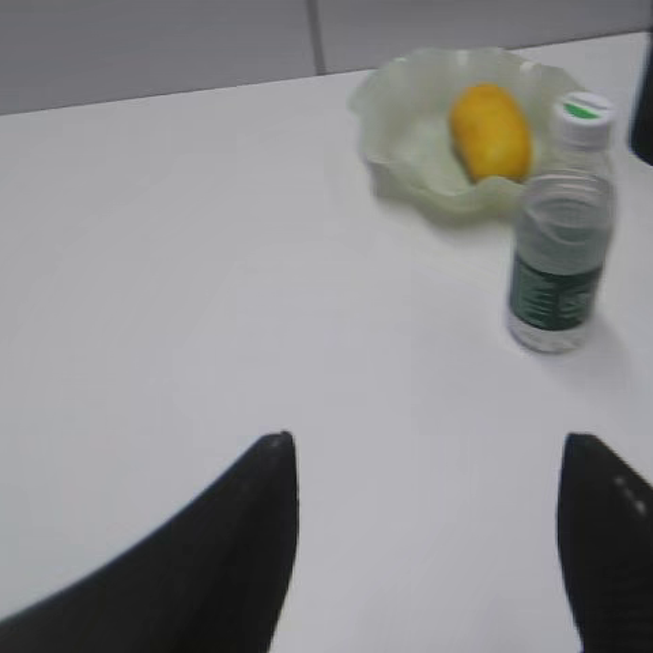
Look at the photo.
Prompt: Looking at the wrist feed, should the fingers be moved up or down to point at the bottle cap at x=584, y=116?
A. up B. down
Response: A

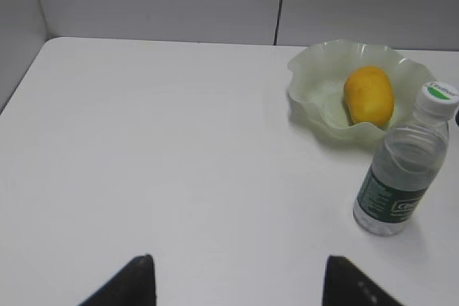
Prompt: Looking at the wrist feed, should the fingers be moved up or down to point at the bottle cap at x=436, y=96?
A. down B. up
Response: B

